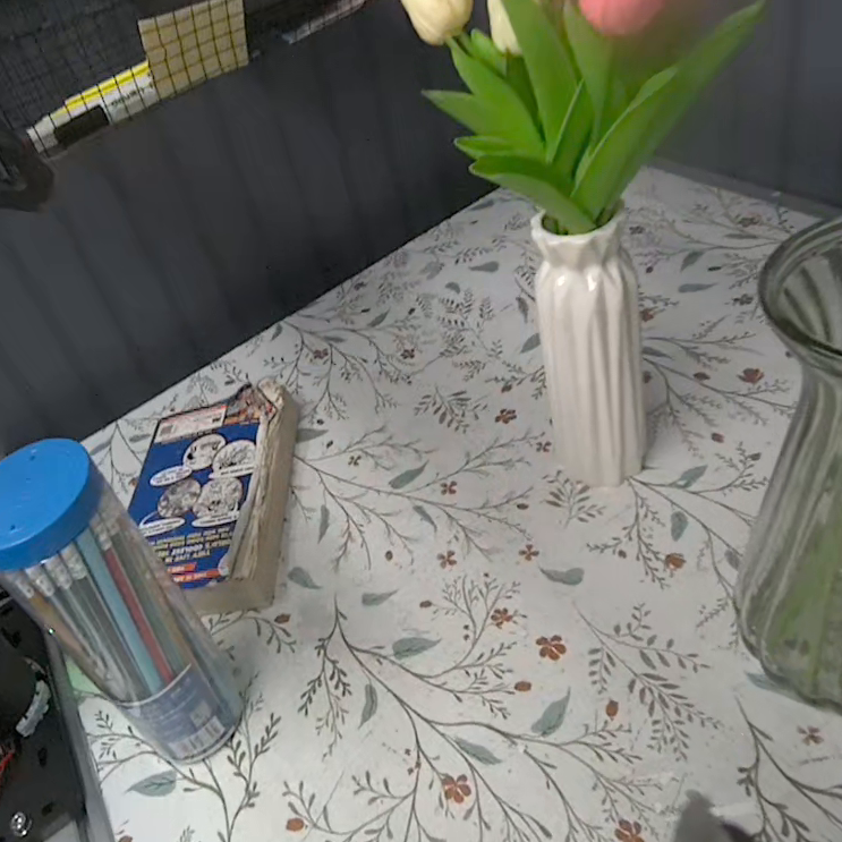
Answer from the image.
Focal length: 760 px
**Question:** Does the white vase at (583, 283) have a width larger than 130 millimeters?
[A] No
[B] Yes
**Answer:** A

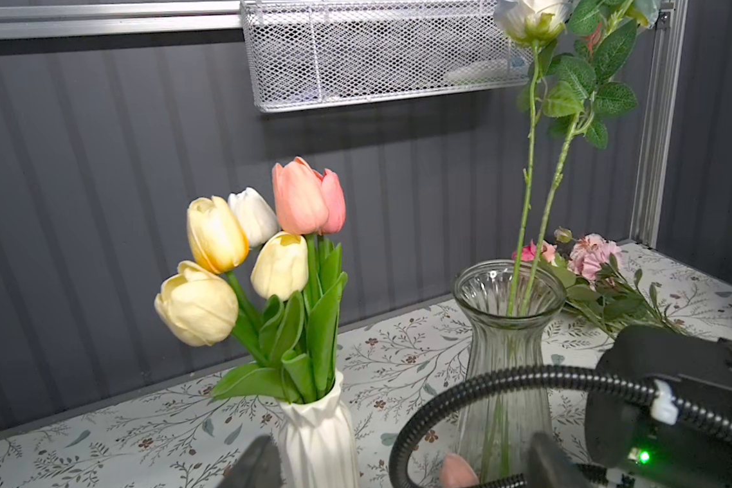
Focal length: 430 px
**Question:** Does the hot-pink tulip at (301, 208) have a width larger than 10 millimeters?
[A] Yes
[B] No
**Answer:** A

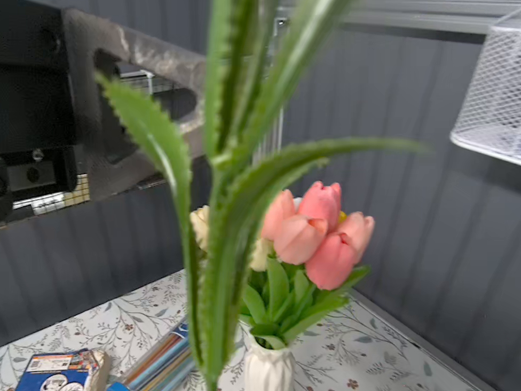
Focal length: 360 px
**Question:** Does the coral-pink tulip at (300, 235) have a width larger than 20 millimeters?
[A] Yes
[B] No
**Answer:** A

